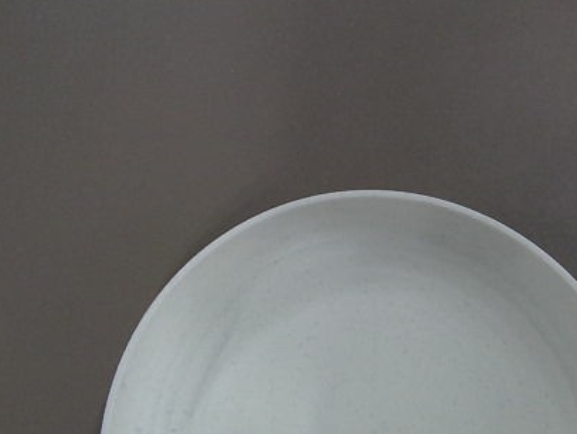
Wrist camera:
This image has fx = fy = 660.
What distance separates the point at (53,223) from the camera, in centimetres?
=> 31.4 cm
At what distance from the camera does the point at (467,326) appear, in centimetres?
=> 25.1 cm
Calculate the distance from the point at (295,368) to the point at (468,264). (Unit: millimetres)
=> 80 mm
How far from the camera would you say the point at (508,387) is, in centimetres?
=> 24.2 cm
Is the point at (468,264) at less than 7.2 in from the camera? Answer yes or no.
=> No
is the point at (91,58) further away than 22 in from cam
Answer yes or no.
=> No
